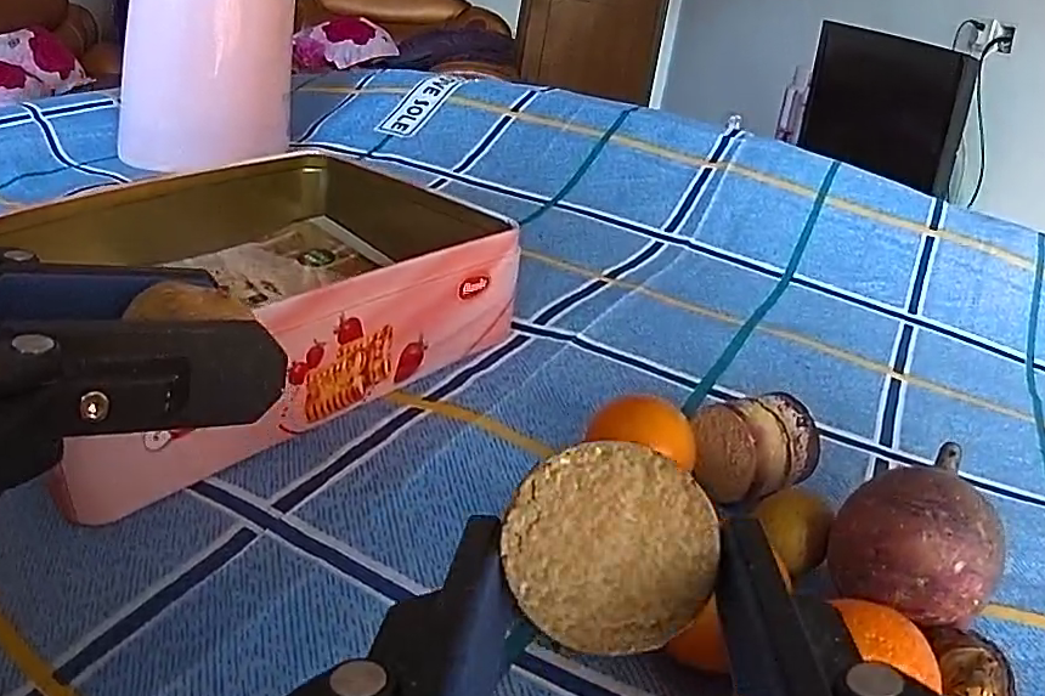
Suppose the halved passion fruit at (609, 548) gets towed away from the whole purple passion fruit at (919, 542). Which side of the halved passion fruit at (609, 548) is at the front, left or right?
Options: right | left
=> left
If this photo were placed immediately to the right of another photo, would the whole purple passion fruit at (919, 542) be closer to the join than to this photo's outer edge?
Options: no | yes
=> no
